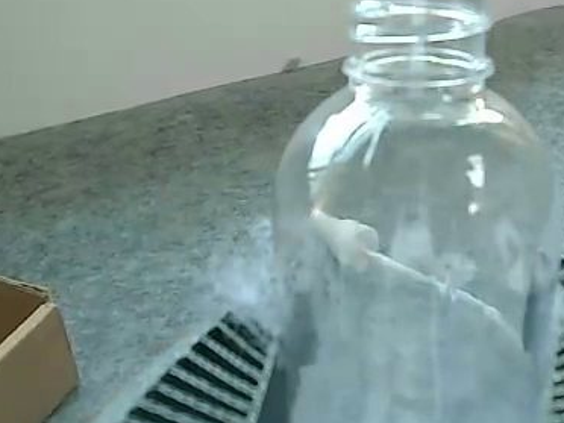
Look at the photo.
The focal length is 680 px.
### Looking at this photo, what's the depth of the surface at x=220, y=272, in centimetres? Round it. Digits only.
32

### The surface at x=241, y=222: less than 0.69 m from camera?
yep

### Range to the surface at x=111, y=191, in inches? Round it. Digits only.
15

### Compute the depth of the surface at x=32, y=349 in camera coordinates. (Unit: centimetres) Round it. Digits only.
25

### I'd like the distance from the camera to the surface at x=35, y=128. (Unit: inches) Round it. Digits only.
17

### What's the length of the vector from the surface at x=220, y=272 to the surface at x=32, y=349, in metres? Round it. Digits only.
0.09

